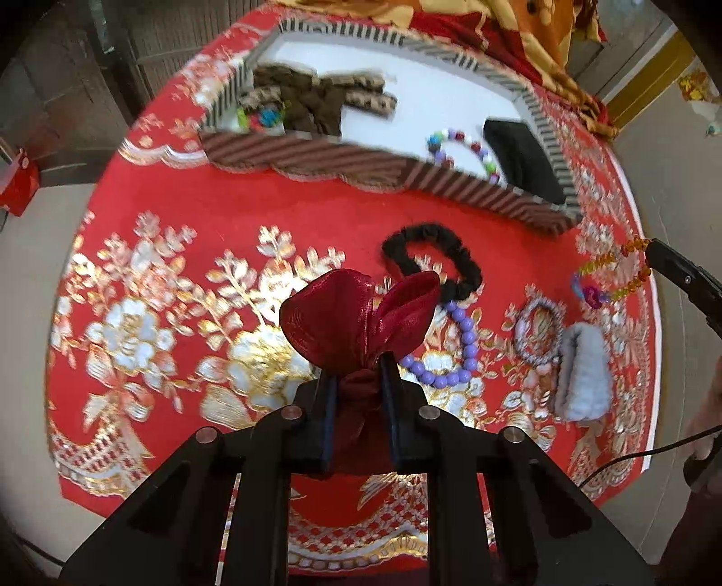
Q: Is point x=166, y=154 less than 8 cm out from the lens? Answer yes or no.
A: No.
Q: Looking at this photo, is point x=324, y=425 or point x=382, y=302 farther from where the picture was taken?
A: point x=382, y=302
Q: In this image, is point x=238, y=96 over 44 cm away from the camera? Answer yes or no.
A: No.
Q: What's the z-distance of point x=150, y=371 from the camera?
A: That's 13.7 cm.
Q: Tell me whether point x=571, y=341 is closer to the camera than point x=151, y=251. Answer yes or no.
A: No.
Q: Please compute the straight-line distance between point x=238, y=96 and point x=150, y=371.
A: I get 22.6 cm.
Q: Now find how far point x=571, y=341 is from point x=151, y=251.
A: Just about 33.0 cm.
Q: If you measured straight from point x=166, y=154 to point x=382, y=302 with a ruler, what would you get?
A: I get 21.4 cm.
